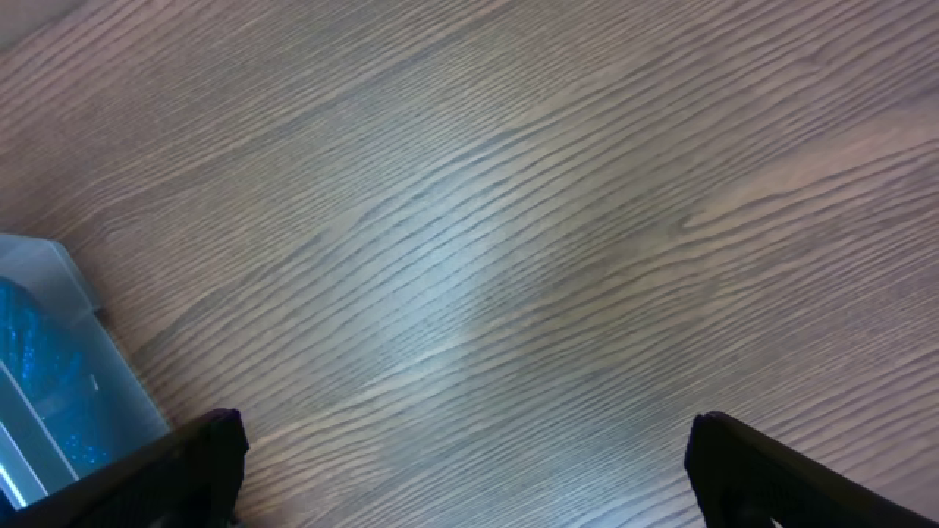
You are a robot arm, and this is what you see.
| gap fingertips the sparkly blue garment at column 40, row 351 | 14.4 inches. |
